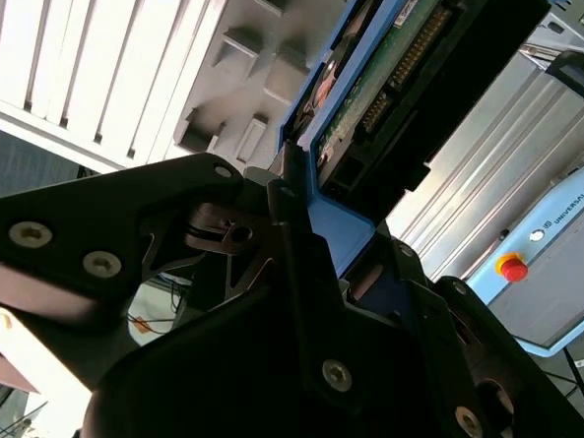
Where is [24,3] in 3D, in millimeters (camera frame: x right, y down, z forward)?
(-264, -213, 384)

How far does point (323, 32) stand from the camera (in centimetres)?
38.8

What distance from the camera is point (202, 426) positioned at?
5.6 centimetres

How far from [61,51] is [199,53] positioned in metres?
0.145

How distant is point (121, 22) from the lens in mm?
392

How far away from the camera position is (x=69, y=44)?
40.3 cm

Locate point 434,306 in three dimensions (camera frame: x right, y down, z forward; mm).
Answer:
(36, 22, 97)

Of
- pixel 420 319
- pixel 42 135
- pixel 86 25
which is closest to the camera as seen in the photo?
pixel 420 319

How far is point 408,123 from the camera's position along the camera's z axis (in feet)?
0.383

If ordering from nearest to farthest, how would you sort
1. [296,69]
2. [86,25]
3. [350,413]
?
[350,413] < [296,69] < [86,25]

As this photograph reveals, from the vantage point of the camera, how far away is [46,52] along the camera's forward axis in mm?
407

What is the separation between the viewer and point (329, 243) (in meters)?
0.132

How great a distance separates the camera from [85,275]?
6.7 cm

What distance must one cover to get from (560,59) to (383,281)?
0.276 m

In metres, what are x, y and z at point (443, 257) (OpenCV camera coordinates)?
(0.212, 0.053, 0.539)

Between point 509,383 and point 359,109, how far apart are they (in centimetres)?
8.9

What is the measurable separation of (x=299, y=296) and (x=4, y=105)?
0.504 meters

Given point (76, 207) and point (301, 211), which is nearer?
point (76, 207)

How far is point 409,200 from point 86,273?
18.35 inches

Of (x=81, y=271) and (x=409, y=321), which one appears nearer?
(x=81, y=271)

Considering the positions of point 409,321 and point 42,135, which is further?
point 42,135

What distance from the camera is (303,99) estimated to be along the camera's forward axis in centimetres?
22.7

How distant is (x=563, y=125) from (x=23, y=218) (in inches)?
20.92
